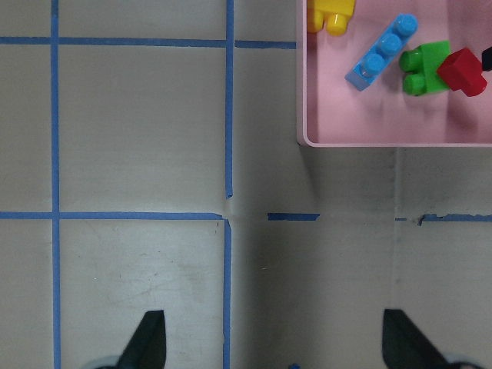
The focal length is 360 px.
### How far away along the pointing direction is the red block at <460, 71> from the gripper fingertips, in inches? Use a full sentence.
For the fingertips to be even with the red block at <460, 71>, the arm must advance 11.8 in.

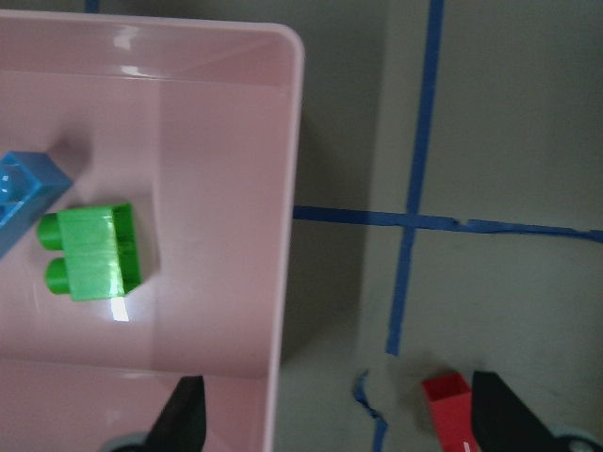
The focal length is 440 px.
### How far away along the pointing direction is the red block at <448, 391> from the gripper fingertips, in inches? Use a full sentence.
For the fingertips to be even with the red block at <448, 391>, the arm must advance 6.0 in.

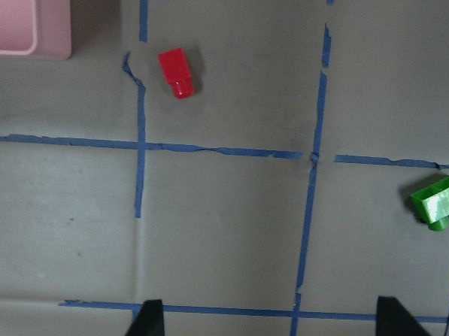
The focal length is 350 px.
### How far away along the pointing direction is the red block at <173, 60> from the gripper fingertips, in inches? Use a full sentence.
For the fingertips to be even with the red block at <173, 60>, the arm must advance 11.3 in.

